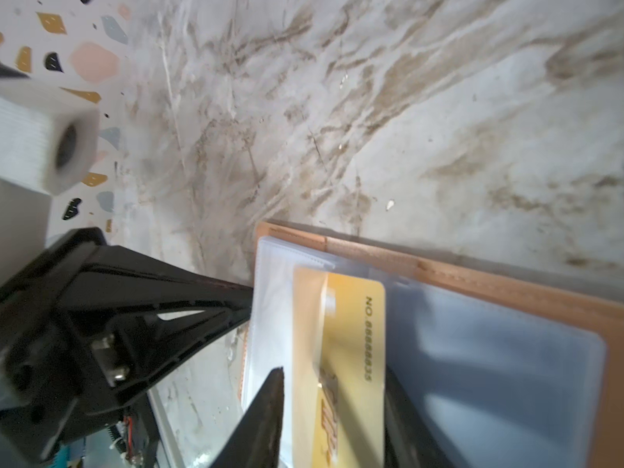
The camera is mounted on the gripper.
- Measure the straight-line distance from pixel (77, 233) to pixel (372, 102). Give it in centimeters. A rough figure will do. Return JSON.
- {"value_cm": 17}
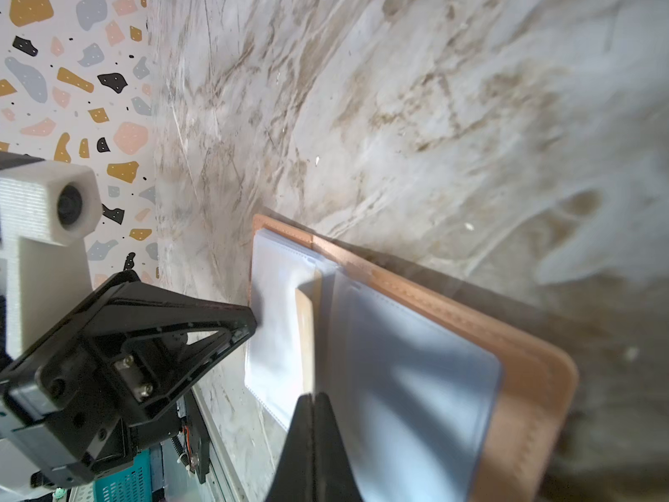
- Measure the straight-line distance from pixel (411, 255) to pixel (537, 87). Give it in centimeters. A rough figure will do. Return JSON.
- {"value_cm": 5}
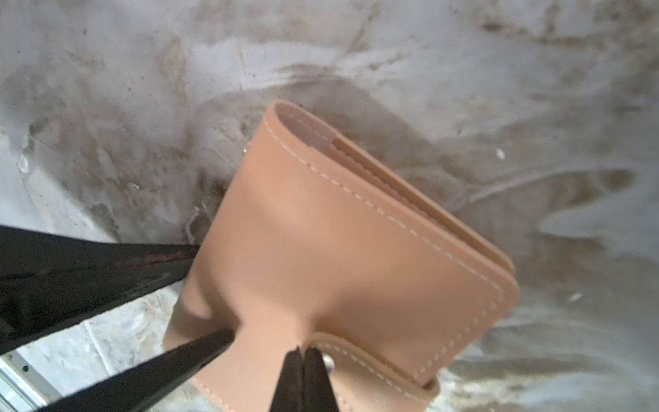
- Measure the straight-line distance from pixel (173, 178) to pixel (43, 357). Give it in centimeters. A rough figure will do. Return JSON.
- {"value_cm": 17}
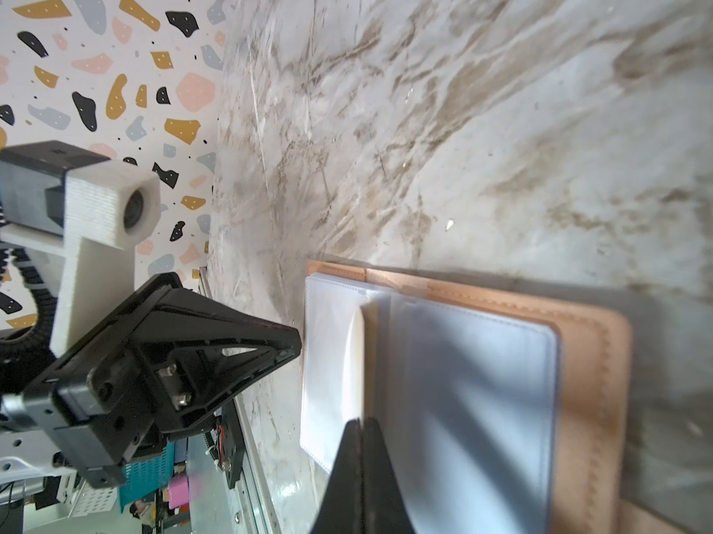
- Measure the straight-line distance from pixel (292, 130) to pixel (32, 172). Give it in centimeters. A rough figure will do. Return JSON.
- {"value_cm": 16}
